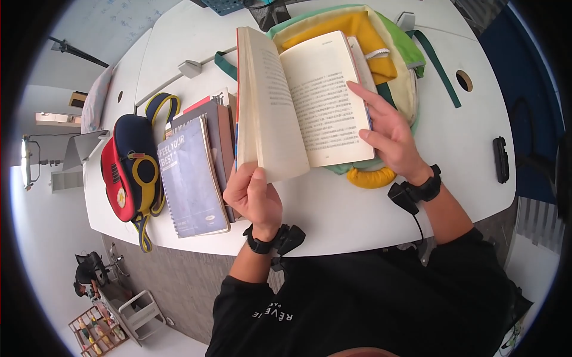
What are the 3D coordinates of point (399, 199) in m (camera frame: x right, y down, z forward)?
(0.176, 0.035, 0.263)

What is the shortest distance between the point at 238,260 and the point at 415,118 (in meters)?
0.410

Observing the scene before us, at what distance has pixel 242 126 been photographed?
200 millimetres

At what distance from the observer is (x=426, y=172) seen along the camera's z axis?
0.702ft

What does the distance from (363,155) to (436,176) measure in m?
0.132

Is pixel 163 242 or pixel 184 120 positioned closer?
pixel 184 120

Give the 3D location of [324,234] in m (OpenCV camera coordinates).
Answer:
(0.060, 0.106, 0.326)

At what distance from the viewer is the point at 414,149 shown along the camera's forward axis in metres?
0.203

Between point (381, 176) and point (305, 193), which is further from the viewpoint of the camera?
point (305, 193)

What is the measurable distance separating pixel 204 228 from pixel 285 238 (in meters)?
0.142

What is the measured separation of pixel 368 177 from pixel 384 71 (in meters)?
0.189

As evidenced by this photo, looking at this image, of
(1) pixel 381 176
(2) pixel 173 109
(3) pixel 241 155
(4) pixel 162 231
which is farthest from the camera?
(4) pixel 162 231

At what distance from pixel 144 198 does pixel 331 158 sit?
0.477 m

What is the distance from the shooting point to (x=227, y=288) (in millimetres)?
317

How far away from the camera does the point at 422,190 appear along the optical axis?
23.6 centimetres

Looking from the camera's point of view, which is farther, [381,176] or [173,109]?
[173,109]

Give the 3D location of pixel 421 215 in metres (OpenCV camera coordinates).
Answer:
(0.254, 0.074, 0.288)

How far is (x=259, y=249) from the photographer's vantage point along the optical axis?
277 mm

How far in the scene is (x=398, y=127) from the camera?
0.667 ft

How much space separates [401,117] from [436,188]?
0.125 metres

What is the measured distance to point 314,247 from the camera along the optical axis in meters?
0.332

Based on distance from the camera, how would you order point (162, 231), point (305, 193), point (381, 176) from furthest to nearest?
point (162, 231)
point (305, 193)
point (381, 176)

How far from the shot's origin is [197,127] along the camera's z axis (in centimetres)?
27.6
